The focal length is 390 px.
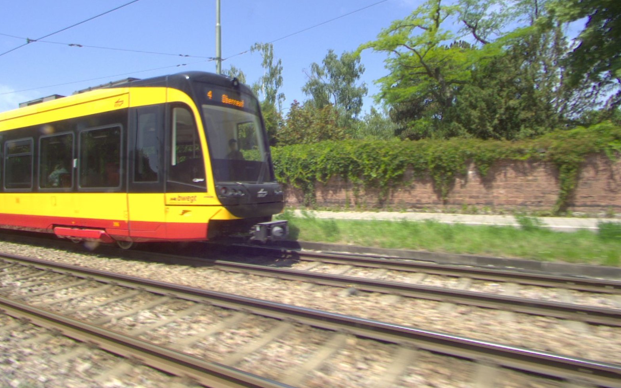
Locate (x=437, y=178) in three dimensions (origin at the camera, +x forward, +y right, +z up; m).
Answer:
(14.14, 4.51, 0.54)

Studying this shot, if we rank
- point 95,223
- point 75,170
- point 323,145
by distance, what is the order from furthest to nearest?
point 323,145, point 75,170, point 95,223

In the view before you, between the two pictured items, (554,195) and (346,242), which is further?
(554,195)

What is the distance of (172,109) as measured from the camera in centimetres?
679

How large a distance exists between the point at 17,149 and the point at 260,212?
287 inches

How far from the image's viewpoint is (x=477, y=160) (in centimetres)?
1360

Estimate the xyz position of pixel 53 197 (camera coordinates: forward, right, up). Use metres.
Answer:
(8.54, -5.92, -0.09)

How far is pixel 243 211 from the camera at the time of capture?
20.9ft

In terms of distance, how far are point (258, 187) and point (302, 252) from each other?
1772 mm

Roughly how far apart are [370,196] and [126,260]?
32.0 ft

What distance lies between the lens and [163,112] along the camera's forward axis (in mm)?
7209

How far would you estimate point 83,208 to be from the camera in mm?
7968

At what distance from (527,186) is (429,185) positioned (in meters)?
3.02

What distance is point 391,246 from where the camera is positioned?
7.83 m

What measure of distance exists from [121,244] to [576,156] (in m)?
12.9

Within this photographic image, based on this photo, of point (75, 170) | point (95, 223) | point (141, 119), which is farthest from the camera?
point (75, 170)

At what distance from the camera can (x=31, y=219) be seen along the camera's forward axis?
9.11m

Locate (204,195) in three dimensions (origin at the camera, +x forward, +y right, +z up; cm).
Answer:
(655, -183, -2)

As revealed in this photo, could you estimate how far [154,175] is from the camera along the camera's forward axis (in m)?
6.86

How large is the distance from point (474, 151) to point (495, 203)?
181 centimetres

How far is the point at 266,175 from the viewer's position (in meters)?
7.17

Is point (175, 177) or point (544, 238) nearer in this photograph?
point (175, 177)

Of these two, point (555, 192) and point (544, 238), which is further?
point (555, 192)
